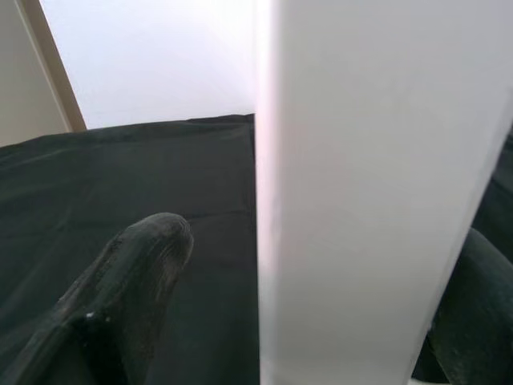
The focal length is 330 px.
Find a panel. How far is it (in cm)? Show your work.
Location: (361, 200)
Opposite edges: (256, 192), (483, 192)
Size in the image = 483 - 256 = 227 px
Actual size ~ 4.1 cm
Depth = focal length * actual size / size in the image = 330 * 4.1 / 227 = 6.0 cm
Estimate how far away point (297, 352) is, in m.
0.077
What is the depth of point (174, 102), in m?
0.572
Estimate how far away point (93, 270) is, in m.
0.064
